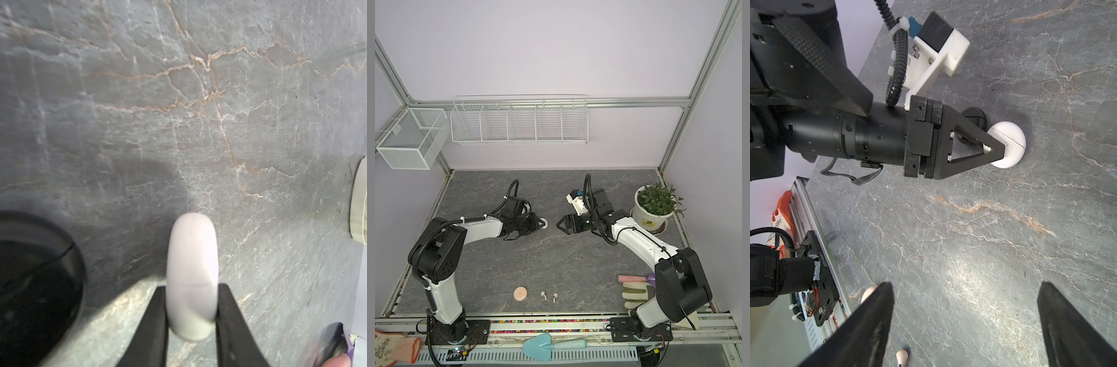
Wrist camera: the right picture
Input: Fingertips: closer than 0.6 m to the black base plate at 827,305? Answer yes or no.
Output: Yes.
